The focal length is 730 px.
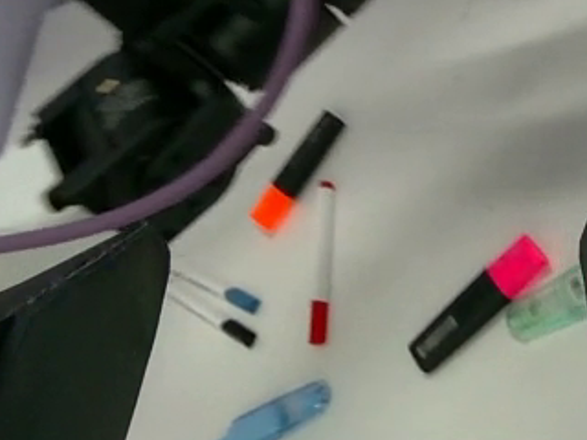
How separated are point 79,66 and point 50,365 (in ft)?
2.70

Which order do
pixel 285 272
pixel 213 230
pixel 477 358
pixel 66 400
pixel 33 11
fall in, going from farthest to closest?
pixel 33 11 > pixel 213 230 > pixel 285 272 > pixel 477 358 > pixel 66 400

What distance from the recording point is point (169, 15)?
0.28 meters

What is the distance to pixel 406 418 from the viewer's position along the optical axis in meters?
0.46

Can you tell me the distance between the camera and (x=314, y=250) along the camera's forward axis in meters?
0.55

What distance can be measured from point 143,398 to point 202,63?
0.40 metres

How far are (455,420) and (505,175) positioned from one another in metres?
0.15

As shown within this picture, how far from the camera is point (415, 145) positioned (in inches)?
20.19

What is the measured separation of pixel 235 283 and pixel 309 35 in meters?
0.33

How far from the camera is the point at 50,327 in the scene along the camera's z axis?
0.11 meters

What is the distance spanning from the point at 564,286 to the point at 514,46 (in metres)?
0.18

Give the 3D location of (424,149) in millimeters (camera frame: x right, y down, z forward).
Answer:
(93, -50, 507)

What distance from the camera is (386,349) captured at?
1.583 feet

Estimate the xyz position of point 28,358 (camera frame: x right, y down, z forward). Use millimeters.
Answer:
(-34, 18, 103)

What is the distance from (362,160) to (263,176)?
0.10 meters

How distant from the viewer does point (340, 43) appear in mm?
596

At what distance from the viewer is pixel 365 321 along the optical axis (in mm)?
499

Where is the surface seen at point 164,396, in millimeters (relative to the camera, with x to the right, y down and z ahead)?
(-100, 139, 612)

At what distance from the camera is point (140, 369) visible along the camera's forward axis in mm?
143

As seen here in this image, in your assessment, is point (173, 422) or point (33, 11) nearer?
point (173, 422)

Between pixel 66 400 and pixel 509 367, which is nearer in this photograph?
pixel 66 400

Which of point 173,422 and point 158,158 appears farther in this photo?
point 173,422

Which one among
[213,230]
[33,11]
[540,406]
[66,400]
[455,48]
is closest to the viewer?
[66,400]
